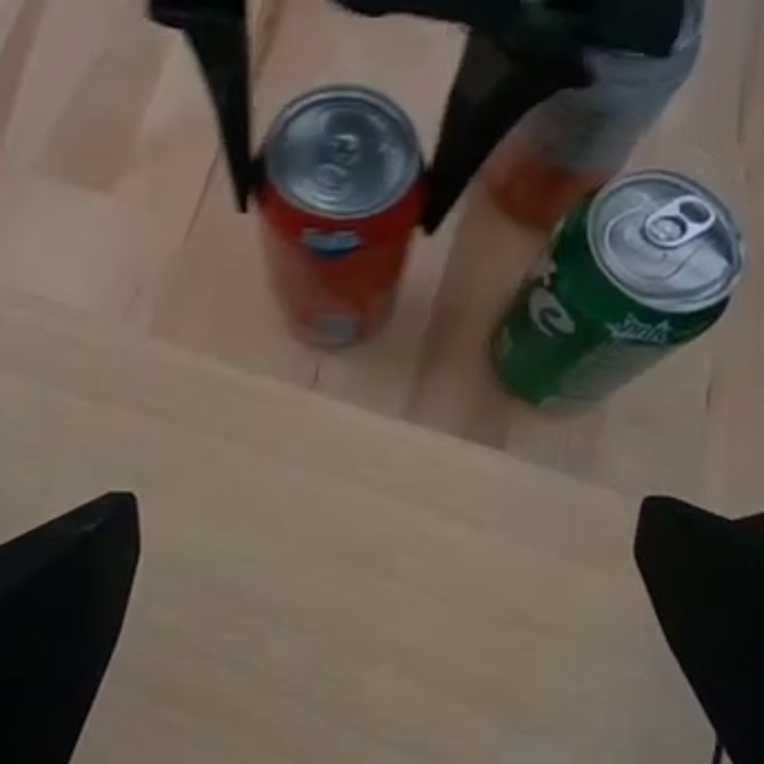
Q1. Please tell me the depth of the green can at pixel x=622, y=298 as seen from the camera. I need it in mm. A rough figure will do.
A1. 241

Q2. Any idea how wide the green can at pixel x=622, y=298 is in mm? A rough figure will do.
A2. 55

